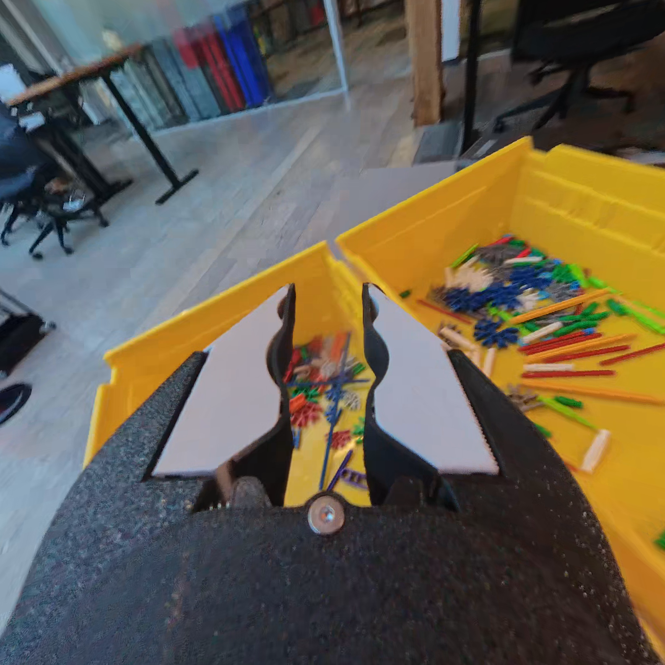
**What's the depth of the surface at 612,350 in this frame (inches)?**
About 9.6 in

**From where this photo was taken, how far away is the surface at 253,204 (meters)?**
About 2.191 m

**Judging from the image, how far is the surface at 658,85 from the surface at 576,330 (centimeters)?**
About 263.3 cm

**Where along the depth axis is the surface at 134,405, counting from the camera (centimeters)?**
About 25.8 cm

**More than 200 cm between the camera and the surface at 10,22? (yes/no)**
Yes

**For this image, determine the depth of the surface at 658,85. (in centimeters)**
About 170.2 cm

